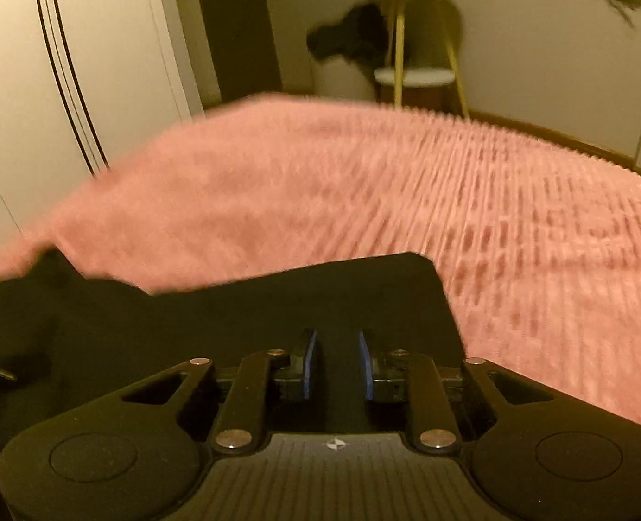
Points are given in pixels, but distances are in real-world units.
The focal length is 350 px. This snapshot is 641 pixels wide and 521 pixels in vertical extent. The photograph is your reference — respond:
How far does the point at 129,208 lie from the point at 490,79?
5.491ft

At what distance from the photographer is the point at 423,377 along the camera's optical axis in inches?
3.14

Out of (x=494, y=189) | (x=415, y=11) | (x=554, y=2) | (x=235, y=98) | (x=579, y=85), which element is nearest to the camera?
(x=494, y=189)

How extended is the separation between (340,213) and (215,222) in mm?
108

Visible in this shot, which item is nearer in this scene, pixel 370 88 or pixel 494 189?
pixel 494 189

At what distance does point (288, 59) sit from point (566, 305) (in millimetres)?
2536

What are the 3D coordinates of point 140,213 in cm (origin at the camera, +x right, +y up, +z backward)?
(-19.2, 4.9, -33.1)

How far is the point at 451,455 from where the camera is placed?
52mm

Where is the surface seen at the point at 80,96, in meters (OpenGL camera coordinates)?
(-0.874, 0.584, -0.918)

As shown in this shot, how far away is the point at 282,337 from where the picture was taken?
0.541 feet

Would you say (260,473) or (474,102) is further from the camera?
(474,102)

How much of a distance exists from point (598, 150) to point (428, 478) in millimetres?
1778

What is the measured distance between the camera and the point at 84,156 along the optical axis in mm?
1024

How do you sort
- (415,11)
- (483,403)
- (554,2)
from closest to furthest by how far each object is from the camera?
1. (483,403)
2. (554,2)
3. (415,11)

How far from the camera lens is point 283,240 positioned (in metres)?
0.254

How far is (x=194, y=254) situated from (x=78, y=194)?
1.121 ft

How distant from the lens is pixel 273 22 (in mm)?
2058

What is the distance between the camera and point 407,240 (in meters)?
0.231

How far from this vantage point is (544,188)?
24.5cm

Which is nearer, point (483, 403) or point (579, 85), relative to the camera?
point (483, 403)

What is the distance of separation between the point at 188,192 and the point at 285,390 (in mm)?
300

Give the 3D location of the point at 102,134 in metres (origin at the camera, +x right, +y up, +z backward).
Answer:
(-0.821, 0.465, -1.045)

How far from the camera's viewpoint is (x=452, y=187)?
0.873 feet
